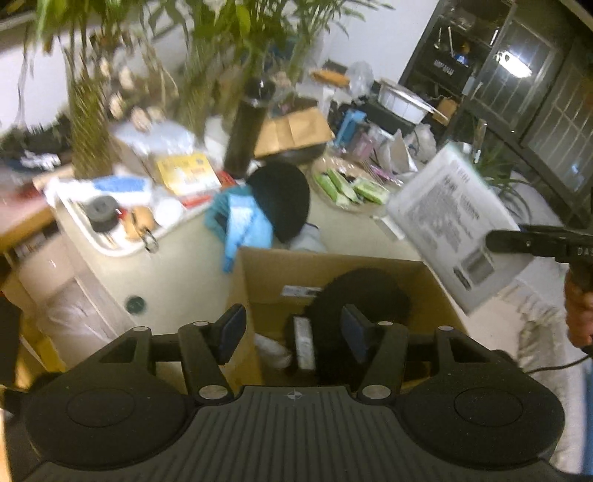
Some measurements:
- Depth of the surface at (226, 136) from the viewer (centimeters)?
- 74.0 centimeters
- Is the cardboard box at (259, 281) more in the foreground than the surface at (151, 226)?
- yep
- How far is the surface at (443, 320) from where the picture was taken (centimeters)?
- 31.0 centimeters
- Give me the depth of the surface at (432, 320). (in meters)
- 0.323 meters
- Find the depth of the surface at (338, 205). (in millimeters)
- 671 millimeters
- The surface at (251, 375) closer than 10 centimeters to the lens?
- nope
